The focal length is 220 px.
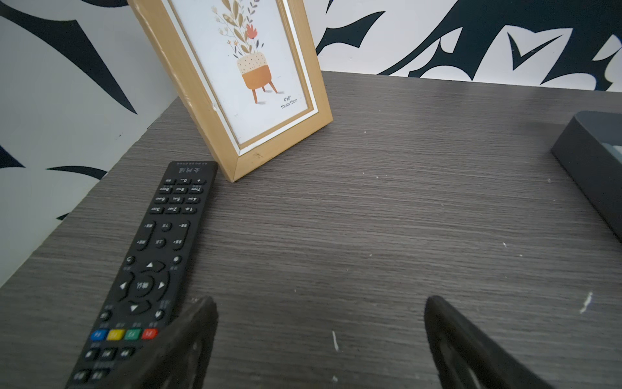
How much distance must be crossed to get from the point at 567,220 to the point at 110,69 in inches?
21.95

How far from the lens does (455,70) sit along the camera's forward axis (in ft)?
1.298

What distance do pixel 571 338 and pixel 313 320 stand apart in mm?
172

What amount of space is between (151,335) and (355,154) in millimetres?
225

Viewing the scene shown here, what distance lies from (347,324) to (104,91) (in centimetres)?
39.9

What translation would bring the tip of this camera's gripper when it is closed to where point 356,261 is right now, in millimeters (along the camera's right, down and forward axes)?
(32, 5, 78)

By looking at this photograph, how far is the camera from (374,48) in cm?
38.4

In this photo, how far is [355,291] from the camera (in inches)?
6.26

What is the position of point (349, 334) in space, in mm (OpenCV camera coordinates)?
(22, 90, 142)

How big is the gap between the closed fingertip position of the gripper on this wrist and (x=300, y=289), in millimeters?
67

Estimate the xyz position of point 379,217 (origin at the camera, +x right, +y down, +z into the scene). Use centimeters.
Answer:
(5.8, 2.6, 20.0)

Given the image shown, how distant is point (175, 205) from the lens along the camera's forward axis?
0.179 m

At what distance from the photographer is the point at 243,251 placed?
176 millimetres

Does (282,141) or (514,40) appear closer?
(282,141)

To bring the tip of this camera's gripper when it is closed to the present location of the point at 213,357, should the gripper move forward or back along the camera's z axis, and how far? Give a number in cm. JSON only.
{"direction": "forward", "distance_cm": 3.8}

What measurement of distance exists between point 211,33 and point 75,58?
0.215 metres

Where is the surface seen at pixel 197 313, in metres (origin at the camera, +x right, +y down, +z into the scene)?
(-0.045, 0.045, 0.083)

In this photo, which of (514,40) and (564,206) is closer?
(564,206)

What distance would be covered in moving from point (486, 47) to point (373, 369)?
0.475m

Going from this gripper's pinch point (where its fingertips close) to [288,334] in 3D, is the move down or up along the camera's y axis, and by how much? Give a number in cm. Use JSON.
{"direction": "down", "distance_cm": 3.9}

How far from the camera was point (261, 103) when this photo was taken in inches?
8.60

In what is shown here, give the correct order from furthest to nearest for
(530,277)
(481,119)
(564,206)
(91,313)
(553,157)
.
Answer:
1. (481,119)
2. (553,157)
3. (564,206)
4. (530,277)
5. (91,313)

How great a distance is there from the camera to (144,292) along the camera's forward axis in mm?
142

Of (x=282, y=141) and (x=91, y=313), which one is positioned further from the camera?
(x=282, y=141)

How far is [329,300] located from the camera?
0.154 meters

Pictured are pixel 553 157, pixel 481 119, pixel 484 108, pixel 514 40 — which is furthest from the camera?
pixel 514 40

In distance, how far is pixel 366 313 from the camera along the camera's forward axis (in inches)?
5.90
